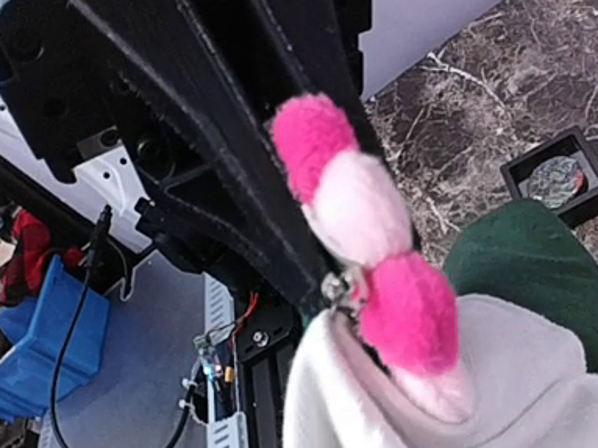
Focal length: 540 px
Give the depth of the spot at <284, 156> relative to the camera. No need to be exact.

approximately 81mm

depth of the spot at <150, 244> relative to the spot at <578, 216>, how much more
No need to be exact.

approximately 435mm

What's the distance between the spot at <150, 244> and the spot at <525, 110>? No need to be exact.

approximately 544mm

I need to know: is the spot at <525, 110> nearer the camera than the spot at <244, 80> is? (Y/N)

N

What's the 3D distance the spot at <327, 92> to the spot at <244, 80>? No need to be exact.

approximately 23mm

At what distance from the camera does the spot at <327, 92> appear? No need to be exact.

approximately 89mm

